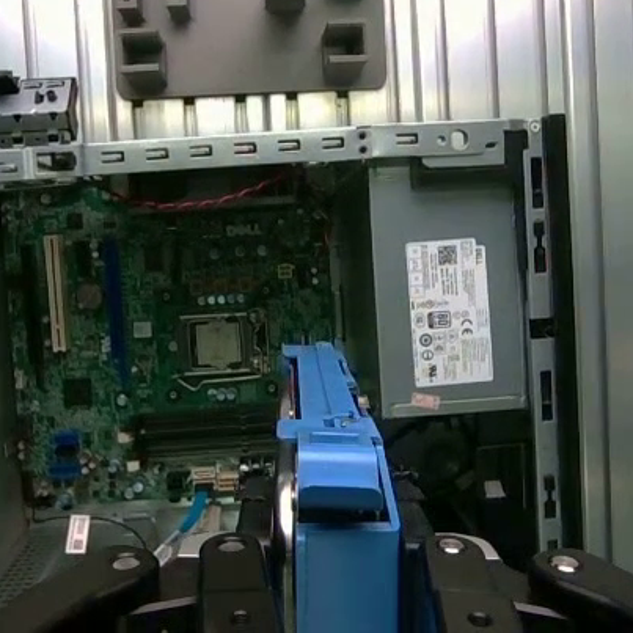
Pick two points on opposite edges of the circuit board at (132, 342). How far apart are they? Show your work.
Real size: about 24.2 cm
Endpoints: (12, 350), (334, 330)
Size in the image = sqrt((334 - 12)^2 + (350 - 330)^2) = 323 px
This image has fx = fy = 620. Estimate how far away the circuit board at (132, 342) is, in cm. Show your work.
Depth = focal length * real size / size in the image = 620 * 24.2 / 323 = 46.5 cm
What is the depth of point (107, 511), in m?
0.471
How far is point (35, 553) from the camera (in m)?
0.435
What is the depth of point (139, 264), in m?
0.465
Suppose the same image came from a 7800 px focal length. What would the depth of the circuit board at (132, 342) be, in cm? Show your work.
Depth = focal length * real size / size in the image = 7800 * 24.2 / 323 = 584.4 cm
